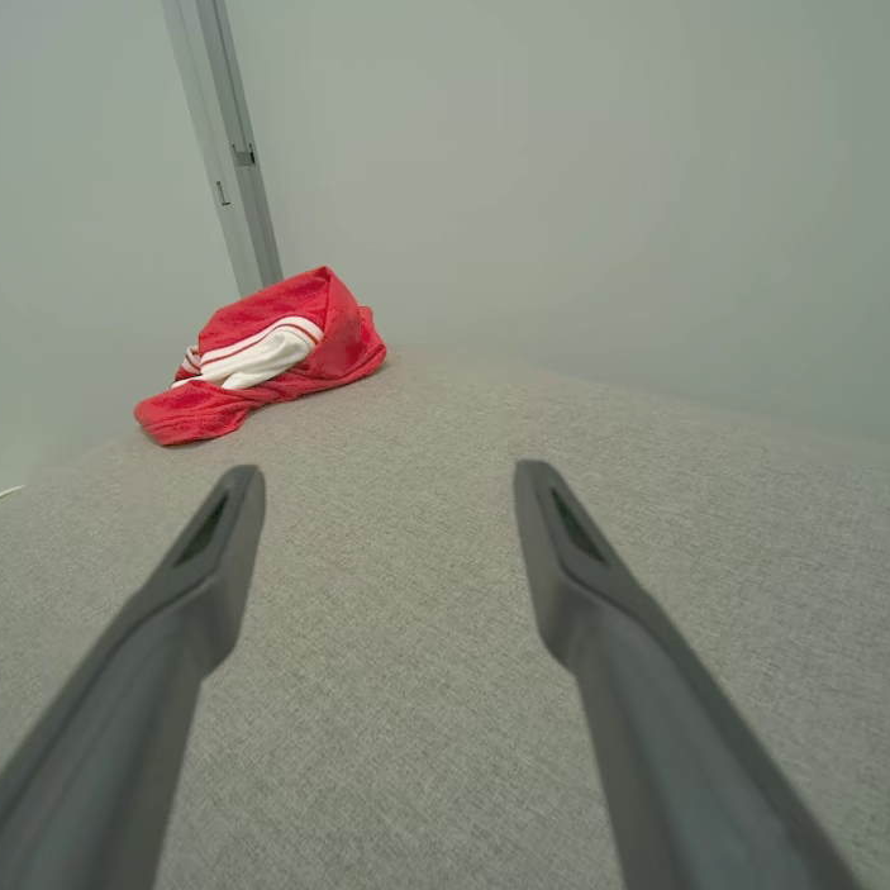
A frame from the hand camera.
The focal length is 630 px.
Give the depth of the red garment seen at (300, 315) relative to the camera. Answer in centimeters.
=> 48.4 centimeters
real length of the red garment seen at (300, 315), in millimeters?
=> 196 millimeters
